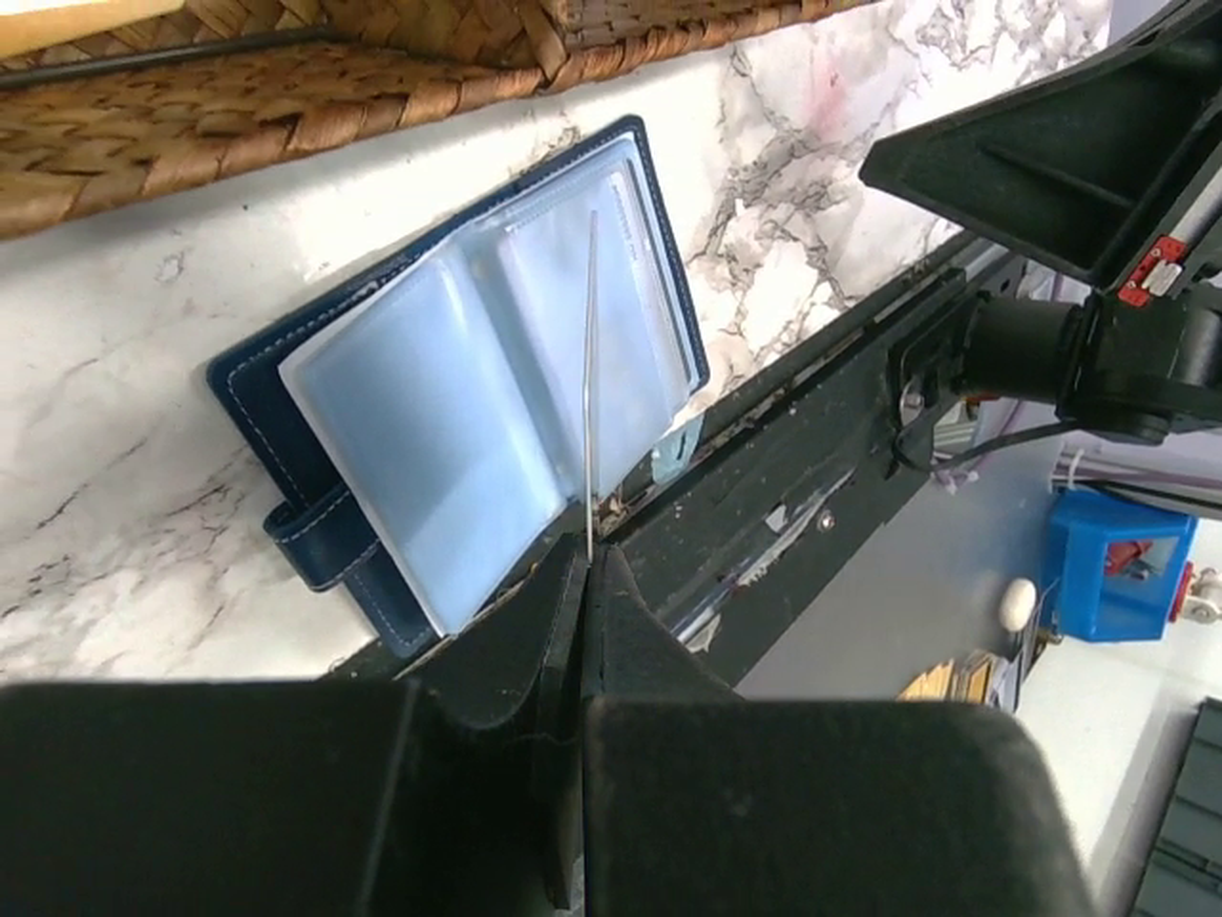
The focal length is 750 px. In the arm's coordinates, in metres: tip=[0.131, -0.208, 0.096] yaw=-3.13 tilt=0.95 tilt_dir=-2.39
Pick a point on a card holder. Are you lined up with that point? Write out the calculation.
Card holder: pixel (319, 526)
Where the gripper would land if lowered vertically: (406, 489)
Gap right in the picture ≈ -0.022 m
Gap up in the picture ≈ -0.005 m
Picture right, in the arm's axes = (cos(yaw), sin(yaw)) = (cos(-3.13), sin(-3.13)) = (-1.000, -0.012)
Picture up, in the arm's axes = (-sin(yaw), cos(yaw)) = (0.012, -1.000)
Move = gap right · picture right + gap up · picture up = -0.022 · (-1.000, -0.012) + (-0.005) · (0.012, -1.000) = (0.022, 0.005) m
Goal = tip + move = (0.131, -0.208) + (0.022, 0.005) = (0.153, -0.203) m
Distance to move = √(0.022² + 0.005²) = 0.023 m
Lined up (within 0.02 m)? 0.023 ≥ 0.02, so no
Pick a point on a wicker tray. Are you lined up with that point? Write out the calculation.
Wicker tray: pixel (193, 96)
Where the gripper would land if lowered vertically: (406, 489)
Gap right in the picture ≈ -0.043 m
Gap up in the picture ≈ 0.087 m
Picture right, in the arm's axes = (cos(yaw), sin(yaw)) = (cos(-3.13), sin(-3.13)) = (-1.000, -0.012)
Picture up, in the arm's axes = (-sin(yaw), cos(yaw)) = (0.012, -1.000)
Move = gap right · picture right + gap up · picture up = -0.043 · (-1.000, -0.012) + 0.087 · (0.012, -1.000) = (0.044, -0.086) m
Goal = tip + move = (0.131, -0.208) + (0.044, -0.086) = (0.175, -0.294) m
Distance to move = √(0.044² + (-0.086)²) = 0.097 m
Lined up (within 0.02 m)? 0.097 ≥ 0.02, so no
